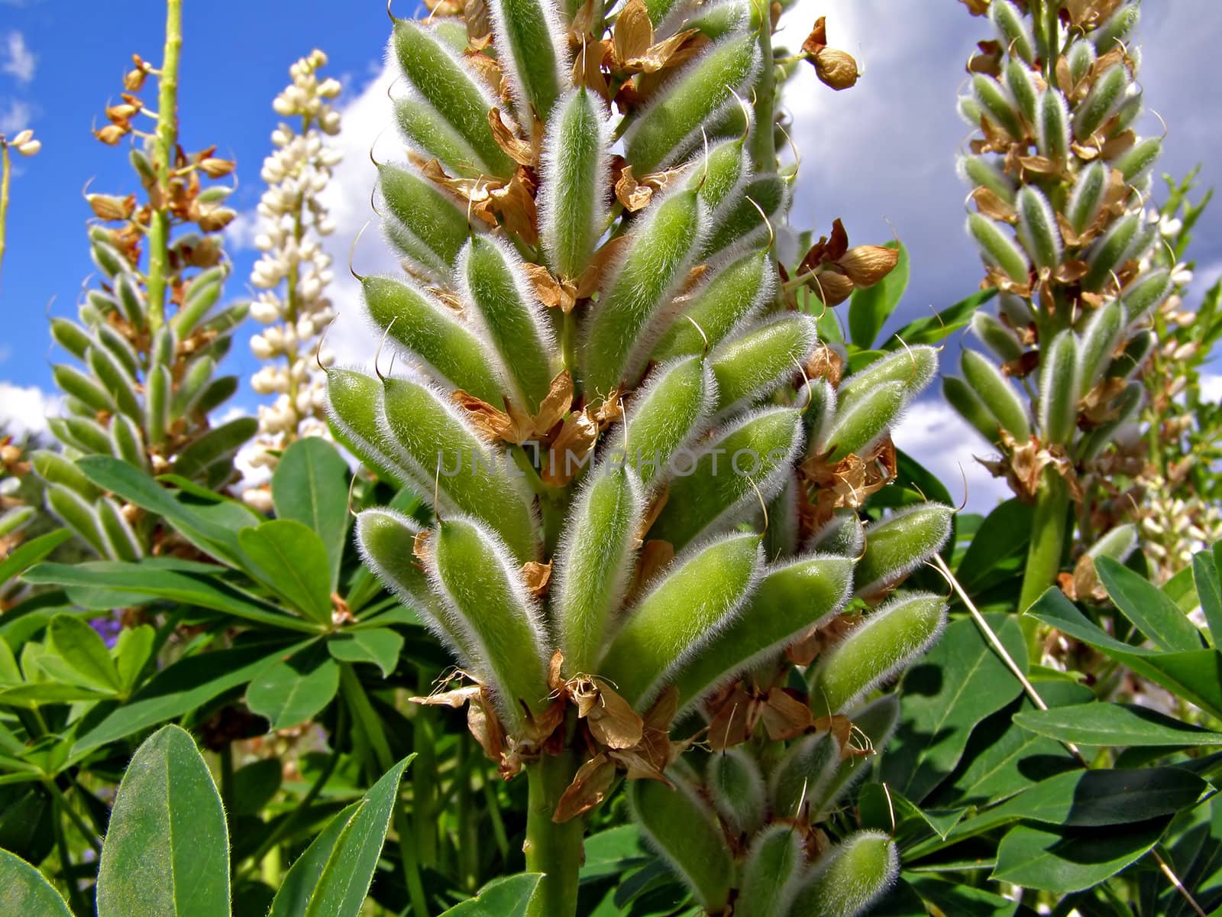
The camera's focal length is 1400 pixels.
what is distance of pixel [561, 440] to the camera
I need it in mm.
222mm.
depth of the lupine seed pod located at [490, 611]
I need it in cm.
20.9cm.
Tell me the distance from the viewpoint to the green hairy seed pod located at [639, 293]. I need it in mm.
225mm.
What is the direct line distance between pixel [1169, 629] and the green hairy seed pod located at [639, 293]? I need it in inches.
5.6in.
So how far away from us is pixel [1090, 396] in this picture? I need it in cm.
37.4cm.
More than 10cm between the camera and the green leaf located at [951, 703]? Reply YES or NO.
YES.
